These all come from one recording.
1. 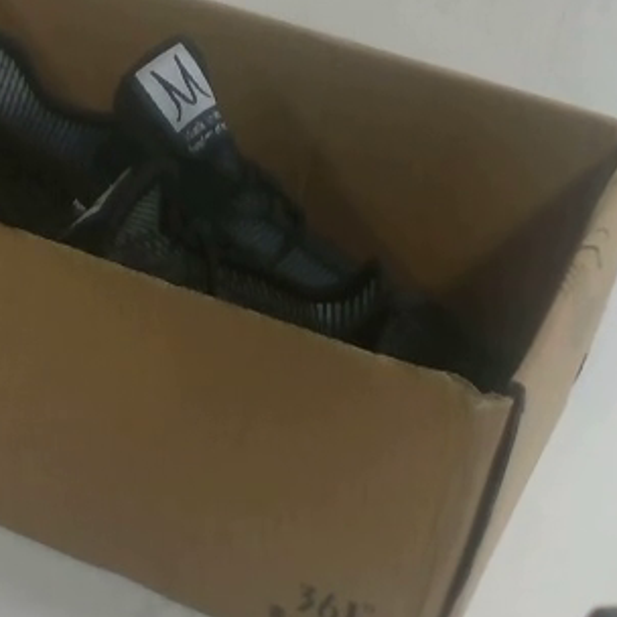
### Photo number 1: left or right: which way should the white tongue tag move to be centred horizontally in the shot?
Right

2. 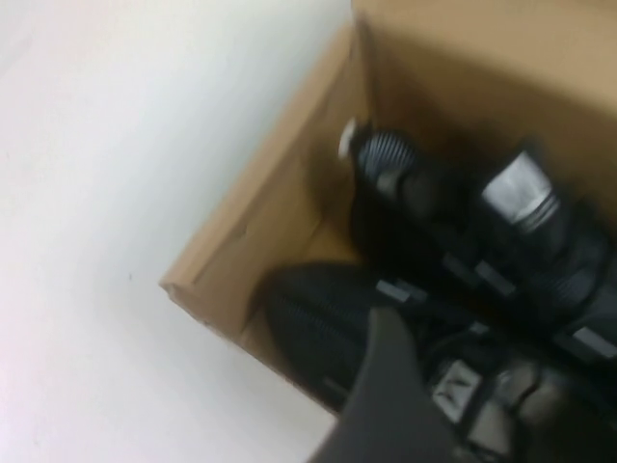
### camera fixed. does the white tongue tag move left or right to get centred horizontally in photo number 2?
Left

